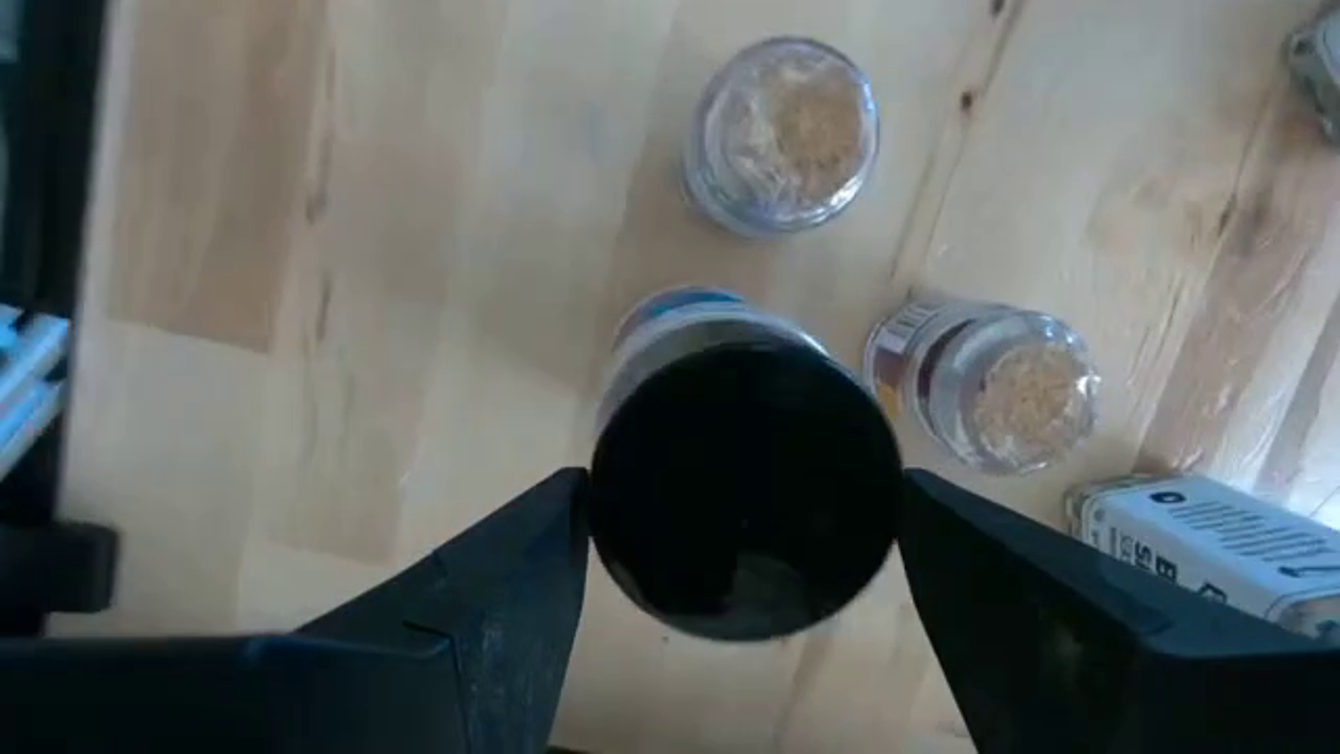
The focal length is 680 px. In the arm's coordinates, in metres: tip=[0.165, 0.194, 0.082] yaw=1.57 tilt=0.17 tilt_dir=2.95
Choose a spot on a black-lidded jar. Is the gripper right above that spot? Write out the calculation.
Black-lidded jar: at (746, 489)
Spot straight below the gripper: (748, 496)
Gap right in the picture ≈ -0.002 m
Gap up in the picture ≈ 0.004 m
Picture right, in the arm's axes = (cos(yaw), sin(yaw)) = (cos(1.57), sin(1.57)) = (0.001, 1.000)
Picture up, in the arm's axes = (-sin(yaw), cos(yaw)) = (-1.000, 0.001)
Move = gap right · picture right + gap up · picture up = -0.002 · (0.001, 1.000) + 0.004 · (-1.000, 0.001) = (-0.004, -0.002) m
Target = tip + move = (0.165, 0.194) + (-0.004, -0.002) = (0.161, 0.192) m
Distance to move = √((-0.004)² + (-0.002)²) = 0.004 m
Lined up (within 0.02 m)? 0.004 < 0.02, so yes
